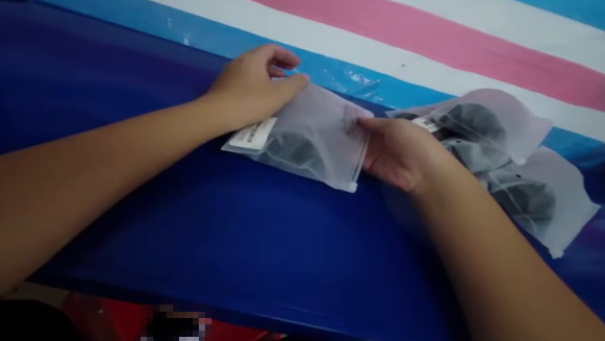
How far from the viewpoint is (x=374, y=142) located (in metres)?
0.34

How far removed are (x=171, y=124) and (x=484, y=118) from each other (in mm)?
335

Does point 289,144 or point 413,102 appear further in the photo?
point 413,102

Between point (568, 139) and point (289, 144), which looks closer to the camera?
point (289, 144)

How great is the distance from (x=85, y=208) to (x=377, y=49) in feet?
1.45

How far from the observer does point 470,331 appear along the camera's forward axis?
10.08 inches

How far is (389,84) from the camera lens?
506 mm

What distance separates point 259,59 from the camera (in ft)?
0.92

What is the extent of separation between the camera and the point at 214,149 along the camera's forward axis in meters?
0.28

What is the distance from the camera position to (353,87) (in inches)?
19.97

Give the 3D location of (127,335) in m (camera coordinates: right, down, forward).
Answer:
(-0.213, 0.258, 0.433)

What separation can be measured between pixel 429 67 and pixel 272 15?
255mm

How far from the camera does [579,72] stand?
0.44 meters

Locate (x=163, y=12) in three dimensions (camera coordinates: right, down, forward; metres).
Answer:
(-0.205, -0.307, 0.435)

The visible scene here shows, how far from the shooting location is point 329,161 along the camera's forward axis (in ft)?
0.98

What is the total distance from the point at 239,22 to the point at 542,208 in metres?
0.49

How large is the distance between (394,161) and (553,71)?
1.164 feet

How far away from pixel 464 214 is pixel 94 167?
0.28 meters

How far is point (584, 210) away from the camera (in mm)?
431

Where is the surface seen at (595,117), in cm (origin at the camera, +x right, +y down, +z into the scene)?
(45.8, -11.4, 50.4)
